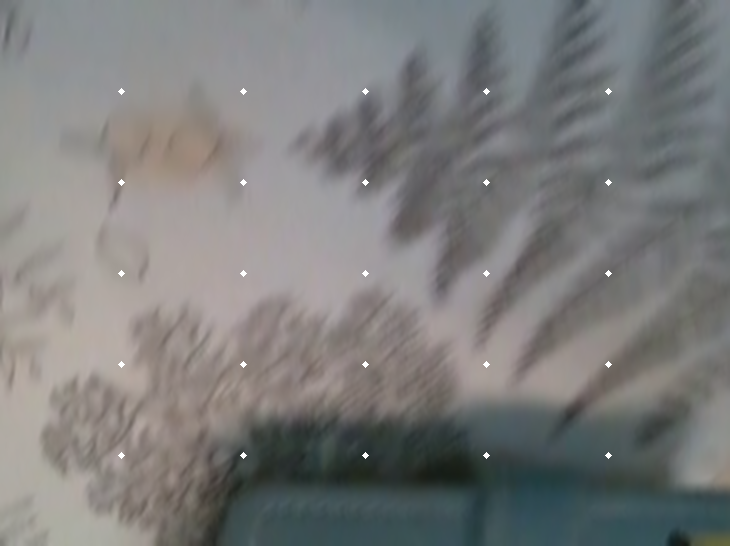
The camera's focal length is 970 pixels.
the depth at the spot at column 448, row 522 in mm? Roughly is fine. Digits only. 161
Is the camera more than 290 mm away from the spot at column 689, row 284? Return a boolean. false
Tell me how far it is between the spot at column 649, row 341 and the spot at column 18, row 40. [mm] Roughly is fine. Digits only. 125
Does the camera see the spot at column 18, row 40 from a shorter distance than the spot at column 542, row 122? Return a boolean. true
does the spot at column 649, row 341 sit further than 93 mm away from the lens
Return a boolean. true
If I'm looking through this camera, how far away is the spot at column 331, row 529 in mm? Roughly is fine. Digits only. 154
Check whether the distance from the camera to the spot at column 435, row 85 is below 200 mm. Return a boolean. true
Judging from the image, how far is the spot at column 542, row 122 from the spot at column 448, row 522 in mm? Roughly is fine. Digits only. 67
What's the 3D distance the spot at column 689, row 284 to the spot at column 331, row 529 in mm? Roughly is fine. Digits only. 80
